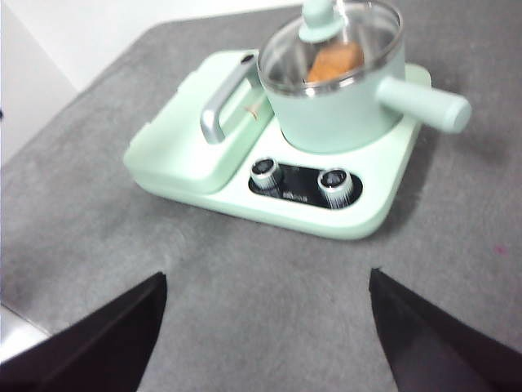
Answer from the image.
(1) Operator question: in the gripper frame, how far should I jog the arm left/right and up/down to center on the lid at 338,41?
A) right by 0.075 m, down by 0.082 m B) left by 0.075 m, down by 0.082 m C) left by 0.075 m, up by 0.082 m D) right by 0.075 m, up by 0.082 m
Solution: D) right by 0.075 m, up by 0.082 m
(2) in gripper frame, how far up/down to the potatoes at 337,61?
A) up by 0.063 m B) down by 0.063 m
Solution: A) up by 0.063 m
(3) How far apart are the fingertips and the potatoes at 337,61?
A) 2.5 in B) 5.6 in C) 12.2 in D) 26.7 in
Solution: C) 12.2 in
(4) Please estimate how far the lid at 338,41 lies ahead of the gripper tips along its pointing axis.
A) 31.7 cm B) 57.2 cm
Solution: A) 31.7 cm
